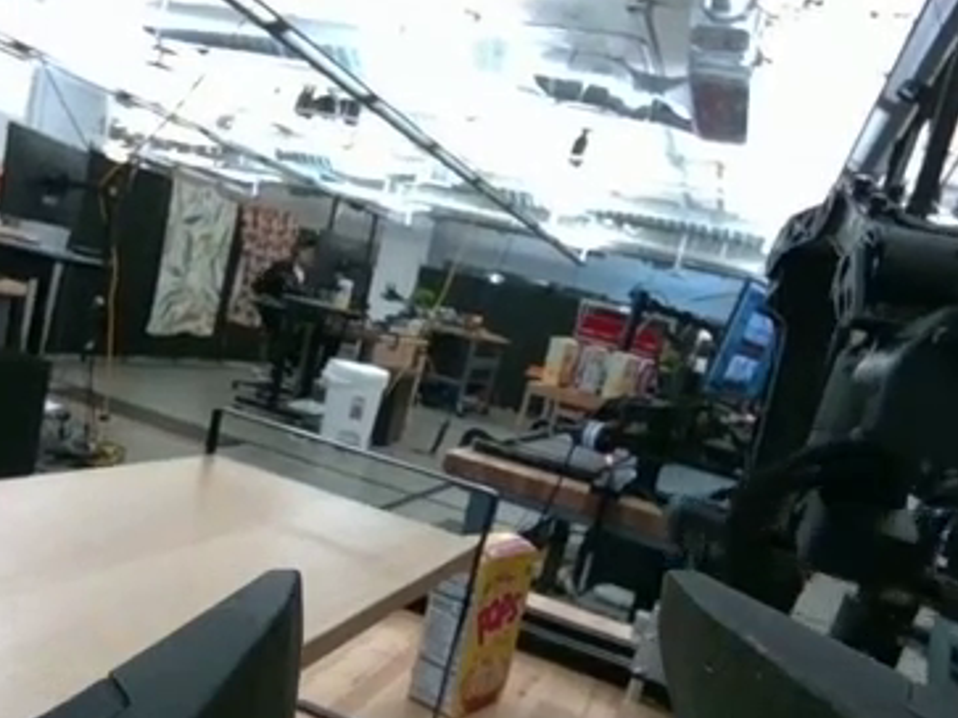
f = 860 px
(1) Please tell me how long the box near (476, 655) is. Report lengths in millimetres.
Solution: approx. 134mm
